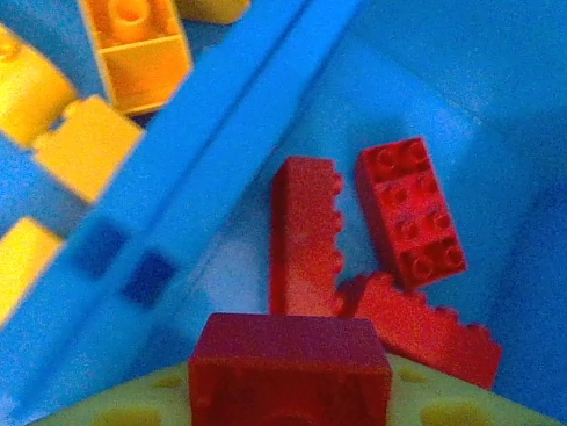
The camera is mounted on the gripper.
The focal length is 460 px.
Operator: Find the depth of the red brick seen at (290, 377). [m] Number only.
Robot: 0.065
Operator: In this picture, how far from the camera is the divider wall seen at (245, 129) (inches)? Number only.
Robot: 3.6
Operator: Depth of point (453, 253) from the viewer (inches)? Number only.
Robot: 7.8
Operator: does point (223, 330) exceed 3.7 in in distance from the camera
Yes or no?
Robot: no
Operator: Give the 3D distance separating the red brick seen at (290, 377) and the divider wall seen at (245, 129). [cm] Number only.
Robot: 5.0
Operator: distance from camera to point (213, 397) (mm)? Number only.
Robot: 66
